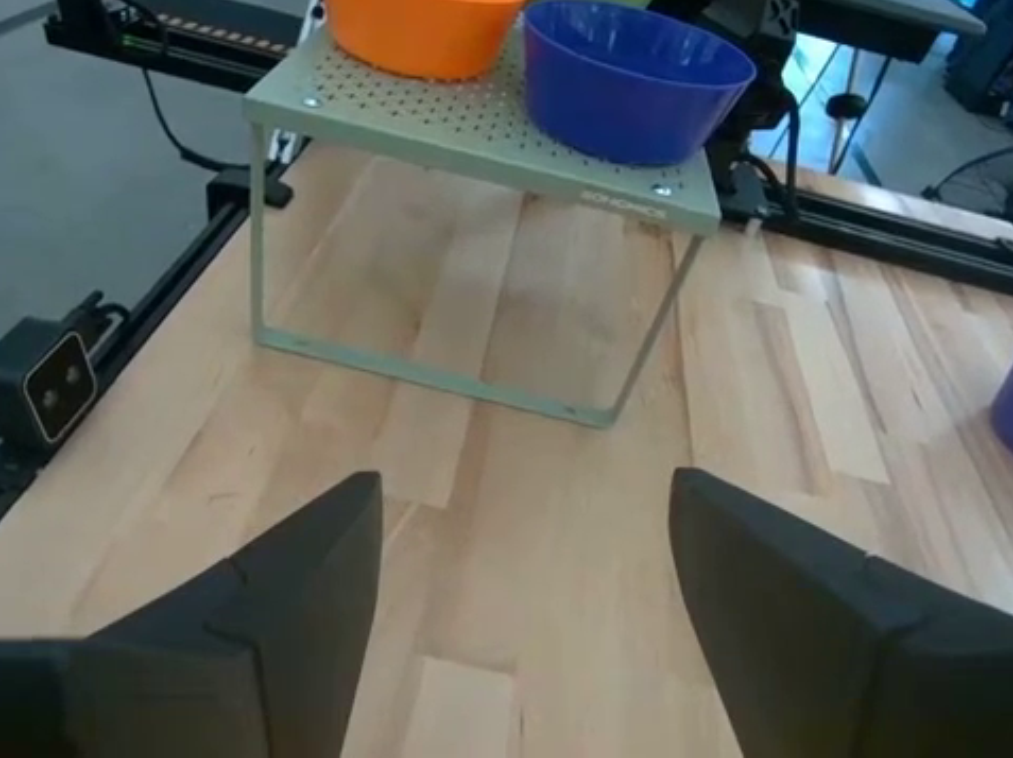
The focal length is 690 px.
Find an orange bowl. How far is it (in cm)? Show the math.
Position in the image: (423, 35)
Endpoints: (334, 37), (504, 37)
Span in pixels = 504 − 334 = 170 px
Actual span ≈ 9.1 cm
Depth = focal length × actual span / span in pixels = 690 × 9.1 / 170 = 36.9 cm
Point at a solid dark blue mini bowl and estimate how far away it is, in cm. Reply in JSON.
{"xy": [636, 79], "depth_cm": 30.1}
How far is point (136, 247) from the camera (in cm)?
183.5
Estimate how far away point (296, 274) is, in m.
0.48
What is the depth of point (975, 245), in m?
0.70
